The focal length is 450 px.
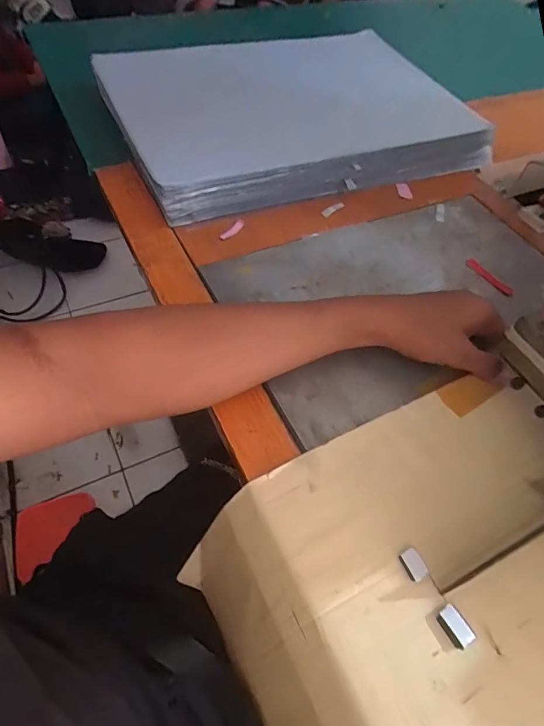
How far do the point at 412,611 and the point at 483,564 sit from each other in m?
0.063

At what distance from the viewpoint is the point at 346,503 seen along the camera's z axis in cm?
33.8

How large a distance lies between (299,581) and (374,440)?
0.123 meters

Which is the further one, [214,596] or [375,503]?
[214,596]

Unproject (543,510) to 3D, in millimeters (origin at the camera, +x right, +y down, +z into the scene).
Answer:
(210, 114, 348)

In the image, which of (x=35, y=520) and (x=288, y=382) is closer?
(x=288, y=382)

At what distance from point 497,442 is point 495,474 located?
3.2cm

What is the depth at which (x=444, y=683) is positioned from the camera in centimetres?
27.8

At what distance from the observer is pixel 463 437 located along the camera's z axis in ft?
1.256

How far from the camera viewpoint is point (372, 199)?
585mm

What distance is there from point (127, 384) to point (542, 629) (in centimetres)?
33.2

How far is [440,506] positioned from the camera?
0.344 meters

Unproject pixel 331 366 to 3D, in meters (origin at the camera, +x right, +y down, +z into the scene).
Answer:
(0.054, 0.003, 0.410)

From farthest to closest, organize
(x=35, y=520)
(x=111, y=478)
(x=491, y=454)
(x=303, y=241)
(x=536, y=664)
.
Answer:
(x=111, y=478) → (x=35, y=520) → (x=303, y=241) → (x=491, y=454) → (x=536, y=664)

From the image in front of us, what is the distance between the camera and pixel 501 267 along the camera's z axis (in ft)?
1.744

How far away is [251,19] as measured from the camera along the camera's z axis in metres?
0.965

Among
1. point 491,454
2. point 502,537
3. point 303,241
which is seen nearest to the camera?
point 502,537

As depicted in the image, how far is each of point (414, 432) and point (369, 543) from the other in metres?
0.102

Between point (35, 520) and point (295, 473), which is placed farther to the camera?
point (35, 520)

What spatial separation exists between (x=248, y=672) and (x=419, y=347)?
11.76 inches

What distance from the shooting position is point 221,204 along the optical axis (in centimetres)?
52.2

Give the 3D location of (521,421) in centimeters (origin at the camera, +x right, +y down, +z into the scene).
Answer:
(22.2, 5.2, 40.0)

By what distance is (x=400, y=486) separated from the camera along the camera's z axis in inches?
13.73
